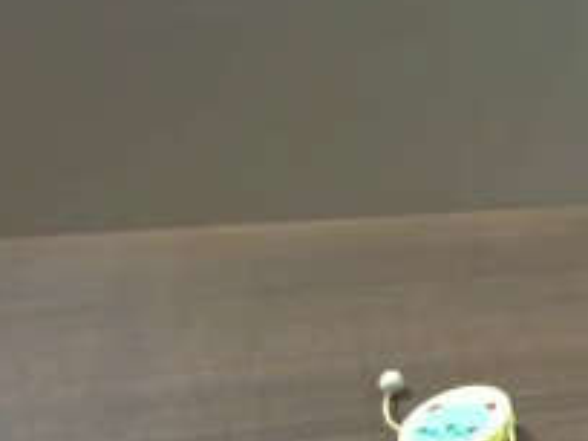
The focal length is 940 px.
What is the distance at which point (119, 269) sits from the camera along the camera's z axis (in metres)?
0.60

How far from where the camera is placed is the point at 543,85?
0.59 meters

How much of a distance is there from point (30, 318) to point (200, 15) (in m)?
0.20

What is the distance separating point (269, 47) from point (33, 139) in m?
0.16

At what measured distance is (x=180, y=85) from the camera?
23.93 inches

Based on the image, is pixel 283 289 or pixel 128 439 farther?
pixel 283 289

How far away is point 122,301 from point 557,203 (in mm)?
289

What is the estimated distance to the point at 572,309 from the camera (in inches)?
19.47

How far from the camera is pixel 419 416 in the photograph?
39.6 centimetres

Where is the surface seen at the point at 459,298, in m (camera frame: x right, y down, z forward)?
(0.093, 0.043, 0.518)

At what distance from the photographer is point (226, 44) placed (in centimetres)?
59.6

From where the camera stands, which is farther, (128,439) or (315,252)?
(315,252)

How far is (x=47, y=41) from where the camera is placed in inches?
23.71

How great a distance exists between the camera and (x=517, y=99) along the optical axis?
59.6cm

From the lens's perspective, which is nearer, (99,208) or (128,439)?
(128,439)

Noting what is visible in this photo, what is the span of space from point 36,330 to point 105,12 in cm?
19.1

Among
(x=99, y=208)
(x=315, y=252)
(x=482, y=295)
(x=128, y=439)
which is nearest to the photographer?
(x=128, y=439)

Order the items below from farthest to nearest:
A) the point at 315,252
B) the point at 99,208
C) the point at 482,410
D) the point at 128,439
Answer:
1. the point at 99,208
2. the point at 315,252
3. the point at 128,439
4. the point at 482,410

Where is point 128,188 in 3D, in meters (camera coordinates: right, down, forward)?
(-0.102, -0.019, 0.638)

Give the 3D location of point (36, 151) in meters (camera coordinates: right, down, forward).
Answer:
(-0.156, -0.041, 0.631)

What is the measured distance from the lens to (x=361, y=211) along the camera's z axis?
0.64m

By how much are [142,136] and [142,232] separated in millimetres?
64

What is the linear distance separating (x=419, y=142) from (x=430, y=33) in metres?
0.07
